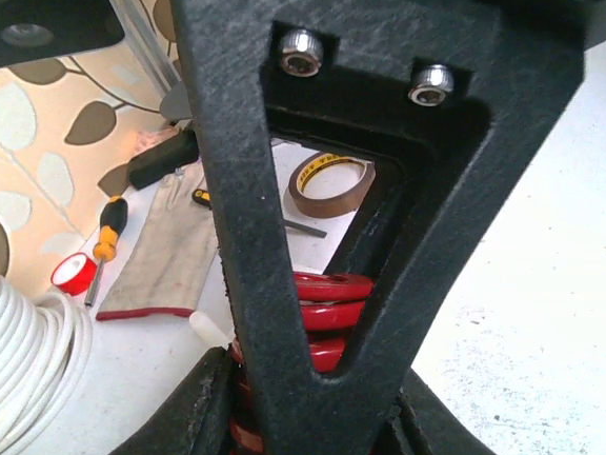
What's the camera depth reading for the spot at (517, 172)? Answer: Roughly 6.1 cm
Estimate the distance that separates the spot at (490, 214) and the spot at (533, 285). Answer: Roughly 27.7 cm
Is the camera closer to the spot at (314, 177) than to the spot at (300, 375)? Answer yes or no. Answer: No
Estimate how far from the lens the large red spring at (324, 314) is. Answer: Roughly 7.4 cm
Compute the depth of the spot at (490, 214) in camera coordinates. Answer: Roughly 6.2 cm
which one closer to camera, the spot at (247, 361) or the spot at (533, 285)? Answer: The spot at (247, 361)
Guess how far the spot at (72, 27) is from the lens. Answer: Roughly 8.6 cm
